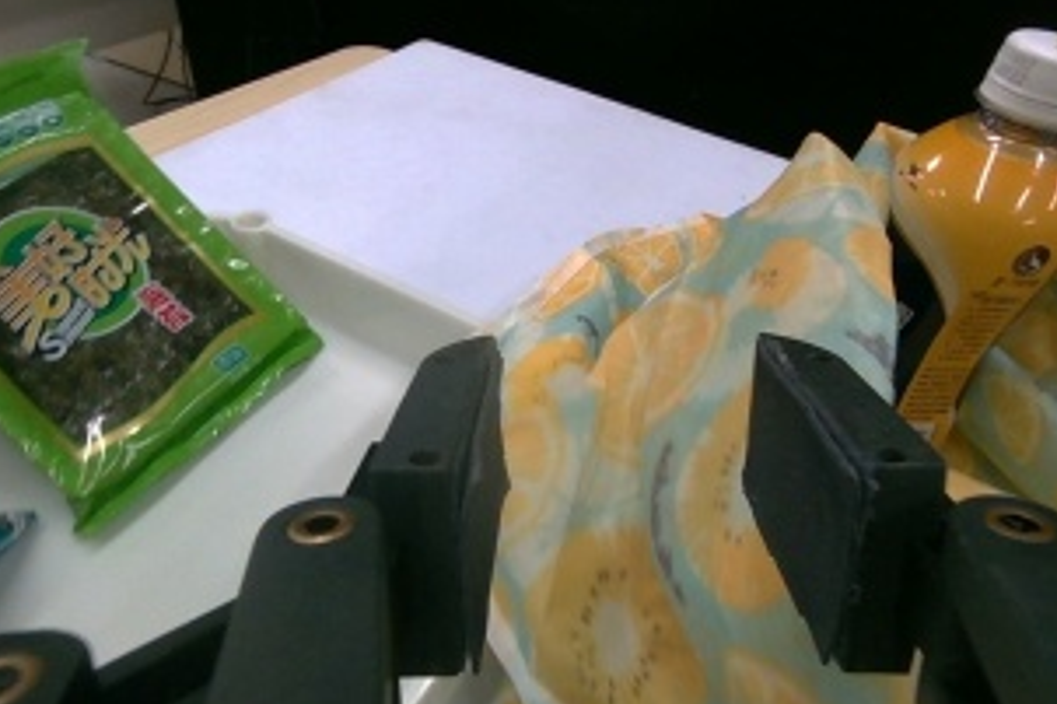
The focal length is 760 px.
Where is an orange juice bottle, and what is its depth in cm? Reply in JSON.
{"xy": [992, 208], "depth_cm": 22.0}
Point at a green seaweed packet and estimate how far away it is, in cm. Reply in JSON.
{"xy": [8, 232], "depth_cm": 25.5}
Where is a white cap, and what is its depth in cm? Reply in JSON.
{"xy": [1051, 78], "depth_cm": 20.6}
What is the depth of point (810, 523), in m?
0.085
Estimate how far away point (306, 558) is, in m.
0.064
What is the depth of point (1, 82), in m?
0.265
